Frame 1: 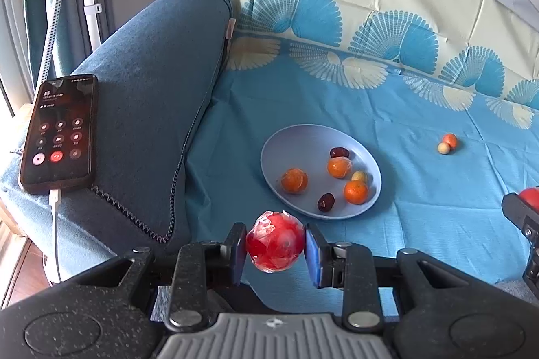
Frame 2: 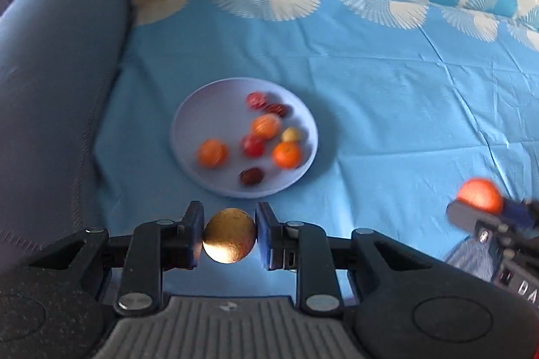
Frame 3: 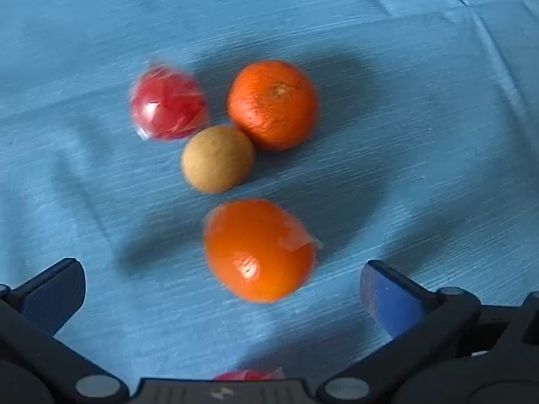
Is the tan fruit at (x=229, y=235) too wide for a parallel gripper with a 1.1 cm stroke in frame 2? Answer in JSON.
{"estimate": true}
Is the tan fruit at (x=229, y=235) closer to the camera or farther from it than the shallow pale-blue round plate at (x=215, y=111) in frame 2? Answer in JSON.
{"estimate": "closer"}
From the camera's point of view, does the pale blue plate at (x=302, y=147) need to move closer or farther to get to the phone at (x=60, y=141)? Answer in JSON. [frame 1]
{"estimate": "closer"}
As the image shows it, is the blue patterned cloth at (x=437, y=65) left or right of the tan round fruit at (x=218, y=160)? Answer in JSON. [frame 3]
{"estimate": "right"}
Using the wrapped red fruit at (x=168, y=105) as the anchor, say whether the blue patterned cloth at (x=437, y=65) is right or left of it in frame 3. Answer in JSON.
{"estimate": "right"}
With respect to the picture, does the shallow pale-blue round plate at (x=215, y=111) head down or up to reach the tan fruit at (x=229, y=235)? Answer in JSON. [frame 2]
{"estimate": "down"}
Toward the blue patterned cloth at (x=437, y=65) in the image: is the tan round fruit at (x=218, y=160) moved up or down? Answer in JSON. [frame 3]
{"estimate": "up"}
